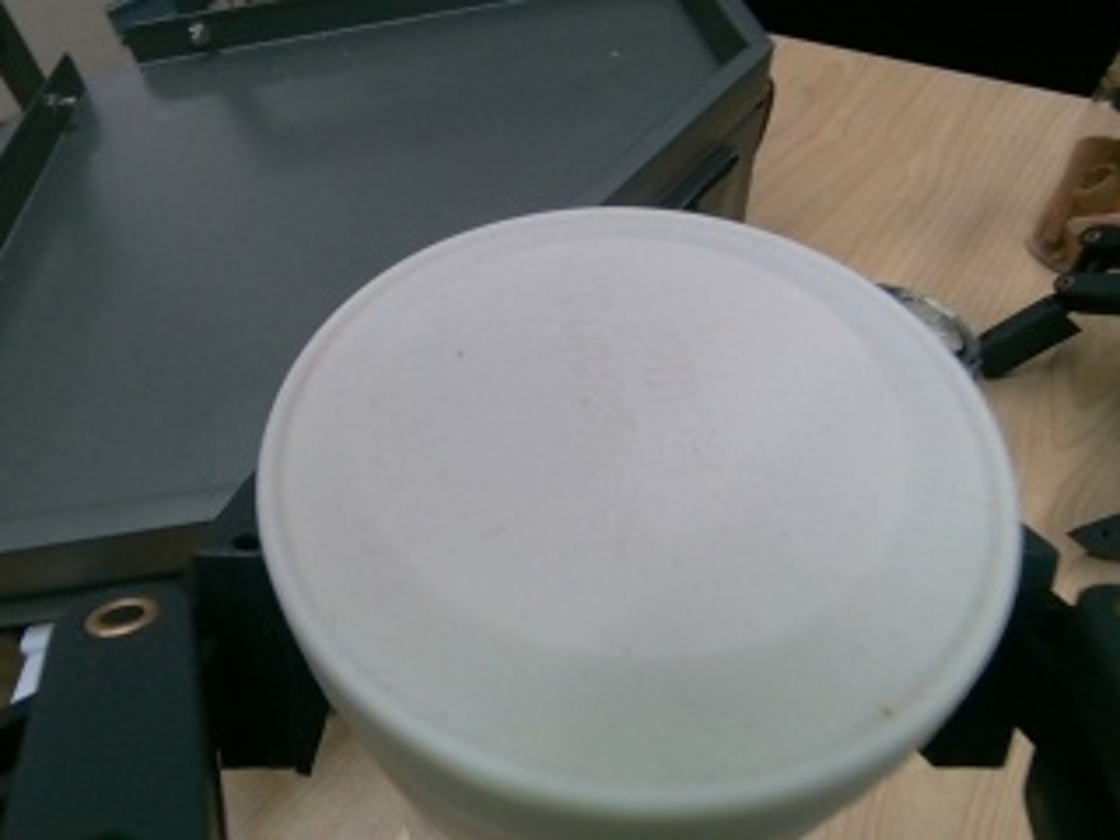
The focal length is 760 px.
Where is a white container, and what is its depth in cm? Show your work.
Pixel: (635, 526)
Opposite edges: (260, 525), (1020, 525)
Size in the image = 1020 - 260 = 760 px
True size ≈ 6.9 cm
Distance = focal length × true size / size in the image = 760 × 6.9 / 760 = 6.9 cm
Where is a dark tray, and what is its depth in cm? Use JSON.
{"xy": [197, 316], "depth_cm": 24.9}
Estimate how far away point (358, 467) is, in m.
0.07
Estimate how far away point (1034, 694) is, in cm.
7.4
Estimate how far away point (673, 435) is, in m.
0.07
